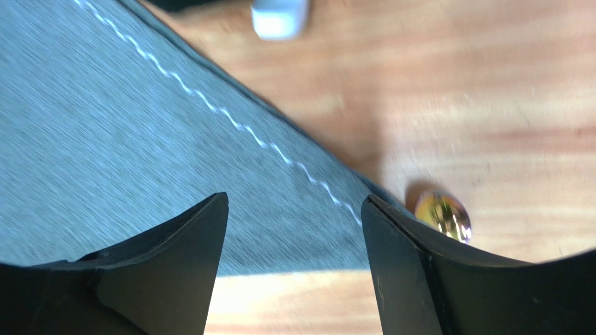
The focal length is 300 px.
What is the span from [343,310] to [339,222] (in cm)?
6.9

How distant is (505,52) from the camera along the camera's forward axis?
0.18m

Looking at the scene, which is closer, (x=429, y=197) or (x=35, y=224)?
(x=429, y=197)

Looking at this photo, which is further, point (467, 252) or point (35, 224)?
point (35, 224)

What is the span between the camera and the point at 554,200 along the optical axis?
19.0 centimetres

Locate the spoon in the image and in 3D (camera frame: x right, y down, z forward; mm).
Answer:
(442, 212), at (91, 29, 184)

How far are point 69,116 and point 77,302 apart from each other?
24.8 cm

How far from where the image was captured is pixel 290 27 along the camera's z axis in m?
0.18

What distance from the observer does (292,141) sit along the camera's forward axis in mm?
215

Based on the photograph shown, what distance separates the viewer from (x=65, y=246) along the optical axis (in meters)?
0.26

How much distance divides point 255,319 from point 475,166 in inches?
7.81

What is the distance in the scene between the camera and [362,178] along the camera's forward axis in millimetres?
210

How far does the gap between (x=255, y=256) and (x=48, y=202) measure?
0.623 feet

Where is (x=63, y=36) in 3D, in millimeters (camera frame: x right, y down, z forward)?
(-181, -102, 233)

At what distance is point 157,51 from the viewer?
221 mm

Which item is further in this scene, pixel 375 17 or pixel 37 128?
pixel 37 128

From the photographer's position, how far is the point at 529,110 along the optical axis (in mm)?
186

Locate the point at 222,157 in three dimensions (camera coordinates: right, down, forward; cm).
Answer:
(-5.4, -0.6, 22.6)
